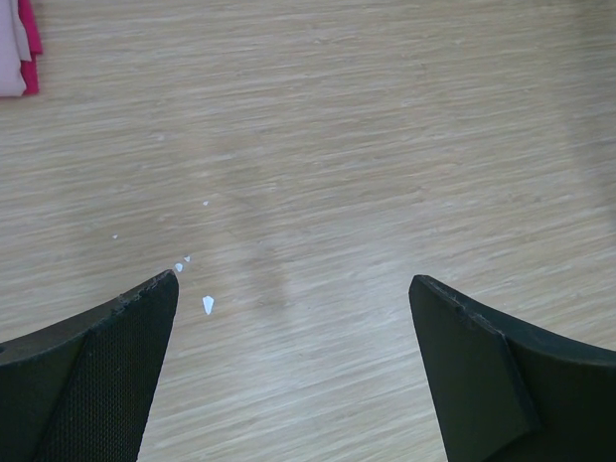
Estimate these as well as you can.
(1) As seen in the photo, which lies farther from the camera: the surface at [438, 392] or the surface at [257, 364]?
Solution: It would be the surface at [257, 364].
(2) Determine whether the surface at [406, 145] is positioned at a distance of less than 90 centimeters from the camera.
Solution: Yes
(3) How much distance lies between the surface at [406, 145] and the surface at [225, 235], point to point?
Solution: The distance is about 20.6 centimeters.
(4) what depth is the surface at [515, 324] at
Solution: It's 9.6 centimeters away.
(5) Depth reading at the surface at [195, 185]?
Solution: That's 35.2 centimeters.
(6) Looking at this photo, is the surface at [447, 71] farther from the camera than the surface at [225, 235]?
Solution: Yes
(7) What's the as-the-crow-flies distance from the surface at [447, 71] to the surface at [438, 392]?
Solution: About 39.2 centimeters, straight-line.
